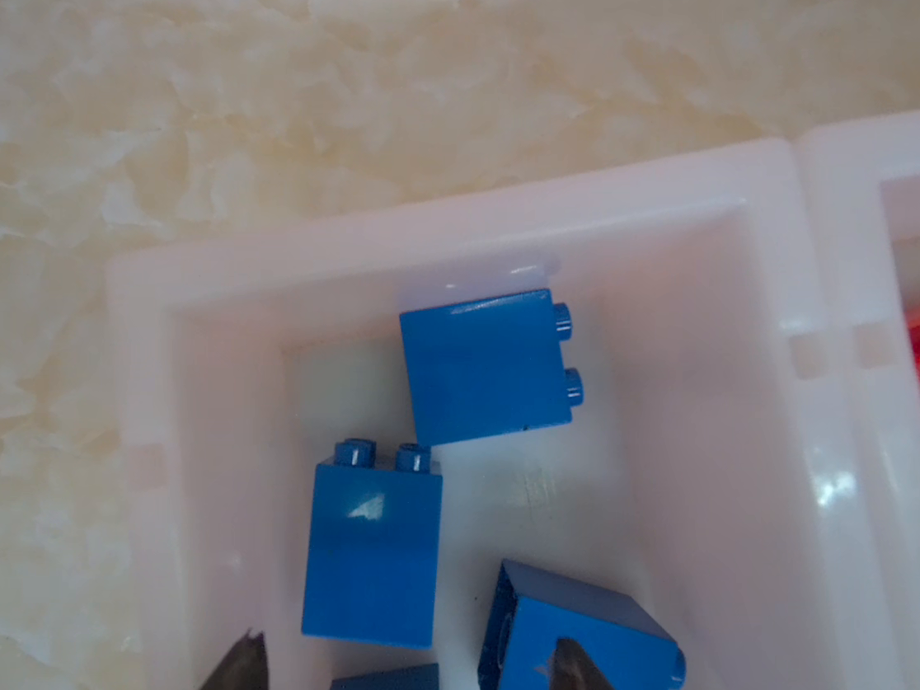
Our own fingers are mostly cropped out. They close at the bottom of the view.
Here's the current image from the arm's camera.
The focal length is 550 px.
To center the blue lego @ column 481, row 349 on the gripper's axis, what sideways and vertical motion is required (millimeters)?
18 mm to the right; 27 mm up
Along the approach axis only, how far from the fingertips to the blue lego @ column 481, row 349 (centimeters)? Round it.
6 cm
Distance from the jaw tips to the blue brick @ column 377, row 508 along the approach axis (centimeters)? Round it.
4 cm
